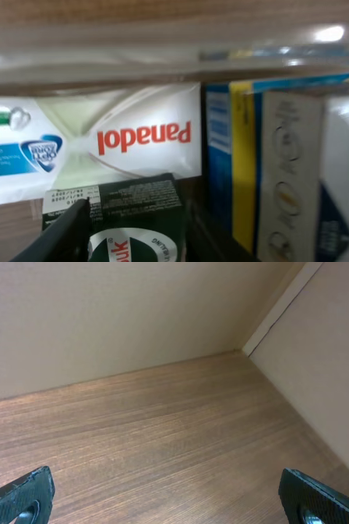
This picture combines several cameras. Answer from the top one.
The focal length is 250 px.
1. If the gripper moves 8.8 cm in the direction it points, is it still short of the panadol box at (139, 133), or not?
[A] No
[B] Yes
[A] No
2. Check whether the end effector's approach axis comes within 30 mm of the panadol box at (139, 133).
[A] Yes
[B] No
[A] Yes
